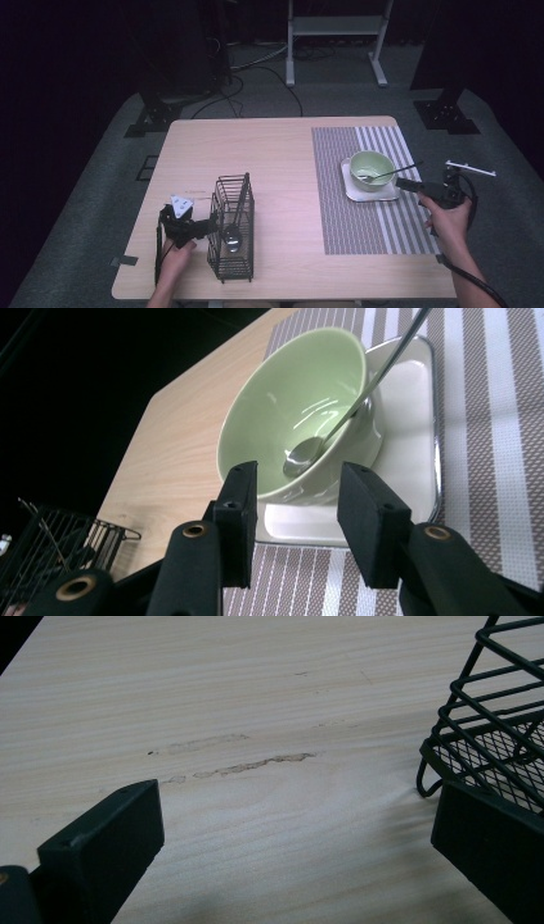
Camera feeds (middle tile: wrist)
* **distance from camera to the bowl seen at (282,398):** 22.8 cm.
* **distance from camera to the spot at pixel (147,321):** 133.1 cm.
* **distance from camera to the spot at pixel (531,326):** 16.0 cm.
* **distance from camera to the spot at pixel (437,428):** 16.1 cm.
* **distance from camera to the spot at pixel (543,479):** 12.8 cm.
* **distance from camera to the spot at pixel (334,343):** 17.9 cm.
